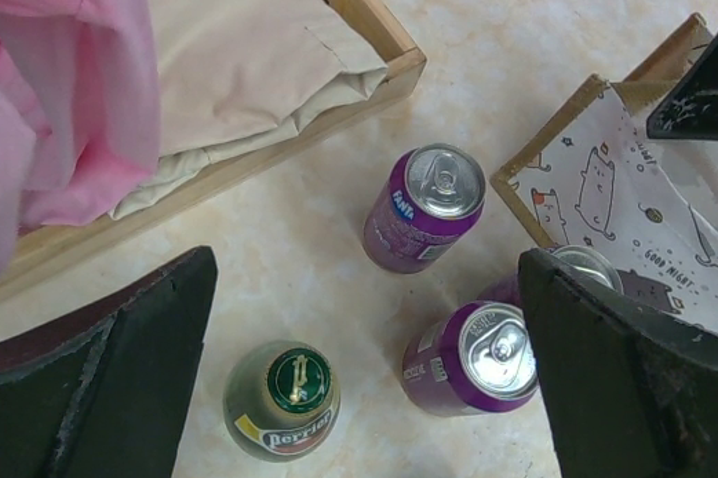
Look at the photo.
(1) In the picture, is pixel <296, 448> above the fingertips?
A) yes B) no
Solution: B
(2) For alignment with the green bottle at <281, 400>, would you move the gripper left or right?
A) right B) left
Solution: B
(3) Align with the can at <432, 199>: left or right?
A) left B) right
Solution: B
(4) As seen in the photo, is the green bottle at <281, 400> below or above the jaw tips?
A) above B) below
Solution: B
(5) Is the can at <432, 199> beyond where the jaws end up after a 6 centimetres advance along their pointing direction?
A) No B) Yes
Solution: B
